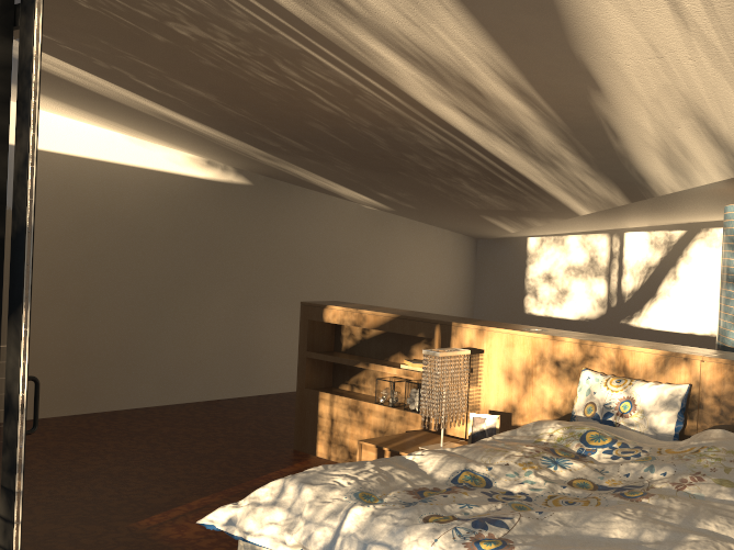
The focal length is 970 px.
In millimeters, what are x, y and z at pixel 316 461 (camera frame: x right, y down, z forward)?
(-310, 1166, 6149)

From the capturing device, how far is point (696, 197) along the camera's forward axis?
6.28 metres

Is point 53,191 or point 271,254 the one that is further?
point 271,254

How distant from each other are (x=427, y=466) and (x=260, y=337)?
16.1ft

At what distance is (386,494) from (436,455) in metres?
0.50

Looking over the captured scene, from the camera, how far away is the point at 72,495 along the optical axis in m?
5.25

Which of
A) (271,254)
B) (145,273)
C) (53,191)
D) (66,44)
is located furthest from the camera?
(271,254)

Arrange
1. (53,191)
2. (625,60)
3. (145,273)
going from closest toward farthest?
(625,60) < (53,191) < (145,273)

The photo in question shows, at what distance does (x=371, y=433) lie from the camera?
5915 millimetres

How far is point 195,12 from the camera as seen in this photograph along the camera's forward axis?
4.07 meters

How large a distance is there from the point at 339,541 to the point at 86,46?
307cm

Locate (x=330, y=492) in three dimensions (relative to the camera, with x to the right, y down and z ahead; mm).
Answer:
(-118, 721, 3259)

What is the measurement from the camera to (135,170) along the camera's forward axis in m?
7.54

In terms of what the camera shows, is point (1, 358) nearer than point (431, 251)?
Yes

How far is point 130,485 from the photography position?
5.47 meters

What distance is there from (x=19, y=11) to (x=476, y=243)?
7717mm

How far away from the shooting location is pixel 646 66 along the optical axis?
3.67 metres

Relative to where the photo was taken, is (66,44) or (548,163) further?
(548,163)

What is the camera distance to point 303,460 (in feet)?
20.2

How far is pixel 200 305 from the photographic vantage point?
800 cm

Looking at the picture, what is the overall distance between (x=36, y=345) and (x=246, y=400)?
1790 mm

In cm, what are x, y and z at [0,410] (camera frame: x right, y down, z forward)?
(-104, 39, 291)

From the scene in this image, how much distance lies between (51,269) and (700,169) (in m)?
4.54
